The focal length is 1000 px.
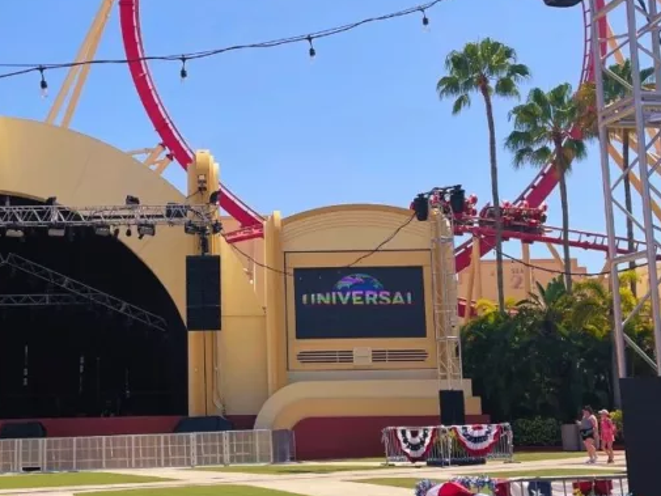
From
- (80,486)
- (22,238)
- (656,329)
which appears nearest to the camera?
(656,329)

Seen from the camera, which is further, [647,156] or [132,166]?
[132,166]

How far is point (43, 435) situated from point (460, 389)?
44.2ft

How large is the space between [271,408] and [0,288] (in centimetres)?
1360

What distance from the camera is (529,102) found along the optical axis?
139ft

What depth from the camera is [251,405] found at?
3445 cm

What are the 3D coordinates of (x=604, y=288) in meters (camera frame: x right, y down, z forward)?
(9.89, 1.45, 38.16)

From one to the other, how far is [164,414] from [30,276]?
327 inches

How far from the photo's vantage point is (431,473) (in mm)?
22606

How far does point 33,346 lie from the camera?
42.6 meters

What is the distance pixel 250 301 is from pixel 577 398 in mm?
11848

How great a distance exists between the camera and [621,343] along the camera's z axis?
1012cm

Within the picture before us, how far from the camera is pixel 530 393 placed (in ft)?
120

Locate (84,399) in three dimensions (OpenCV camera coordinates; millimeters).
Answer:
(-10729, 6641, 43221)

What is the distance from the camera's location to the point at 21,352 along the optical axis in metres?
43.0

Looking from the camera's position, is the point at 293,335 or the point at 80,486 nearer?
the point at 80,486

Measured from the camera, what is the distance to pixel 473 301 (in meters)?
46.0

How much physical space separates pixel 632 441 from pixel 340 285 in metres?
26.2

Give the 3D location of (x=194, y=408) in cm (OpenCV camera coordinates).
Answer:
(-458, 541, 3367)

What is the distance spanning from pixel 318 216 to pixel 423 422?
7851 millimetres

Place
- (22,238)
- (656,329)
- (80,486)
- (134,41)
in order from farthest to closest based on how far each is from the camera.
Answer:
1. (134,41)
2. (22,238)
3. (80,486)
4. (656,329)

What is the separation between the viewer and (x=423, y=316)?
35.4 m
